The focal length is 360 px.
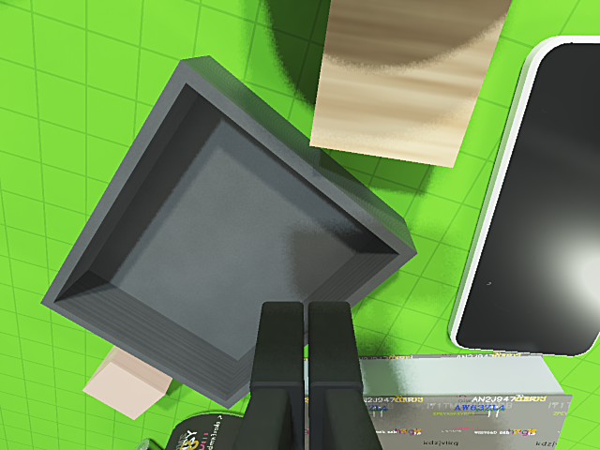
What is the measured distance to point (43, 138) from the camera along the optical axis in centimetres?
16.0

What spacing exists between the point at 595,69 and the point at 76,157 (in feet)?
0.685

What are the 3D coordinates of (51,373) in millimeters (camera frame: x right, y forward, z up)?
(-166, 238, -99)

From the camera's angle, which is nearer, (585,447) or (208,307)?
(208,307)

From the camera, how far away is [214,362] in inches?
7.90

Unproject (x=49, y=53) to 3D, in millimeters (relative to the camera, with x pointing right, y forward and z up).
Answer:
(-100, 143, 68)

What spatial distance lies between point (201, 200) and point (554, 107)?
146 millimetres

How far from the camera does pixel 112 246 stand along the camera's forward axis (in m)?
0.181

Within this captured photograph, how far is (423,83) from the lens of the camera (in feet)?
0.318

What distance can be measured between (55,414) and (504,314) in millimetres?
305

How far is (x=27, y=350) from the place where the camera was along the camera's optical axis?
0.749 ft

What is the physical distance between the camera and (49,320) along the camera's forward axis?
21.4 centimetres

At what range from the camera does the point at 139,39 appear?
138 mm

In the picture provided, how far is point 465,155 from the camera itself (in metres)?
0.148

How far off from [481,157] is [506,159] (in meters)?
0.010

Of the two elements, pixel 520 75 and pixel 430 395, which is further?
pixel 430 395

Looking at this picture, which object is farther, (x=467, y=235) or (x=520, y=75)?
(x=467, y=235)
